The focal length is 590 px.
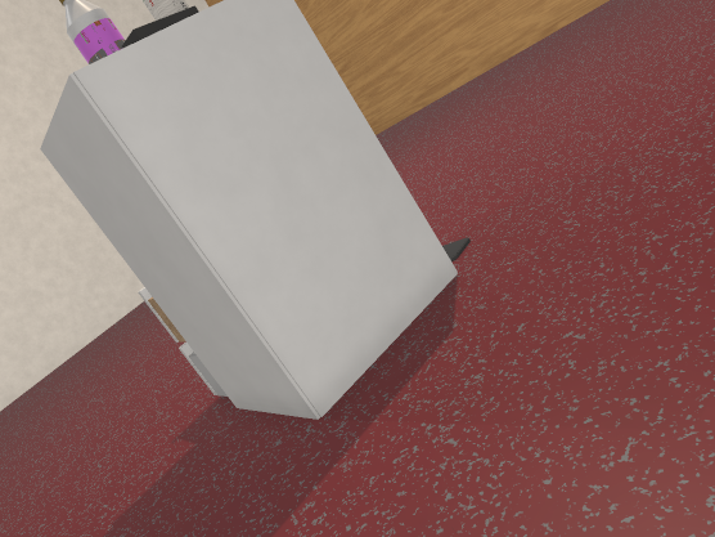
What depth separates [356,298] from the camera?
0.873 m

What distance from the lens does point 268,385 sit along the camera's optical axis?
85.8 centimetres

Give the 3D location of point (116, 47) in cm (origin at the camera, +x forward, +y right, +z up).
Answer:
(88.3, -36.8, 33.8)

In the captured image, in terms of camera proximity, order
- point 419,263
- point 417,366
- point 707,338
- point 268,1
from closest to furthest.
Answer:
point 707,338 < point 417,366 < point 268,1 < point 419,263

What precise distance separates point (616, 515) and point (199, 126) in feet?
2.070

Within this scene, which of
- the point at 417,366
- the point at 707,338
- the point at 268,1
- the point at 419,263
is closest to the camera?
the point at 707,338

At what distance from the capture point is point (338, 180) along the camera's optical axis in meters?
0.884

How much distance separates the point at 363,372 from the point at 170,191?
1.228ft

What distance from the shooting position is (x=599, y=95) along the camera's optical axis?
60.23 inches

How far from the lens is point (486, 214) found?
3.939 feet

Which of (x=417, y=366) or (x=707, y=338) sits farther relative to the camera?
(x=417, y=366)

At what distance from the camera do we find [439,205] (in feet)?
4.880

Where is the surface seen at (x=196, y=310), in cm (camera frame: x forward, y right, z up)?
(87.1, -24.5, -6.4)

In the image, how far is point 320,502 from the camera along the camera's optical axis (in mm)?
626

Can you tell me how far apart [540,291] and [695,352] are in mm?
264

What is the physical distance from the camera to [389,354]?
0.868m

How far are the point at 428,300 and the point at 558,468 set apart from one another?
48.4 cm

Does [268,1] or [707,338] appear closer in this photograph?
[707,338]

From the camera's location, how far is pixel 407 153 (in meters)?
2.636

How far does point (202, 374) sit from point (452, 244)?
0.538m

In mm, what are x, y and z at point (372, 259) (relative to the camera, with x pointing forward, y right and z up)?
(900, 22, 13)

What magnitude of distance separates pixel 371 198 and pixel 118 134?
382 millimetres
